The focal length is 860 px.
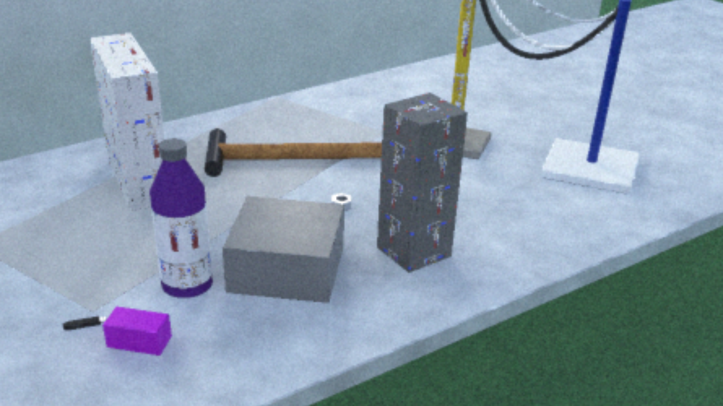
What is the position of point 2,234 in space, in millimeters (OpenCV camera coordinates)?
(-473, 42, 1116)

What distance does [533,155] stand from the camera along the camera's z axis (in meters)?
1.362

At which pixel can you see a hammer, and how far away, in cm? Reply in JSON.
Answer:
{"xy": [281, 151], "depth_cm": 130.6}

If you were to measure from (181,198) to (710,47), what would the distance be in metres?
1.285

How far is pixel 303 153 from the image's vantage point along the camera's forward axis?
4.296 ft

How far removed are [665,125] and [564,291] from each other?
518mm

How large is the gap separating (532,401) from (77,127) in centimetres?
108.4

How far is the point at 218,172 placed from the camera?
126.6cm

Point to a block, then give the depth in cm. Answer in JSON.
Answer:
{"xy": [137, 330], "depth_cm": 90.2}

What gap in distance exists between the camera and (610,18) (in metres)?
1.212

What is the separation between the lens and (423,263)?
3.533 ft

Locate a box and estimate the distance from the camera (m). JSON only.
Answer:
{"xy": [129, 114], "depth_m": 1.113}

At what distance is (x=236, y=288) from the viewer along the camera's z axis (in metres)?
1.014

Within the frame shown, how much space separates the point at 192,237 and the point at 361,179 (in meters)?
0.368

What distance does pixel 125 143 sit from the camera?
3.705 ft

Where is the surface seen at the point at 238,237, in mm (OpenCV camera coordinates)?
(-146, 41, 1007)

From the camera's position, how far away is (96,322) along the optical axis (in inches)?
37.57
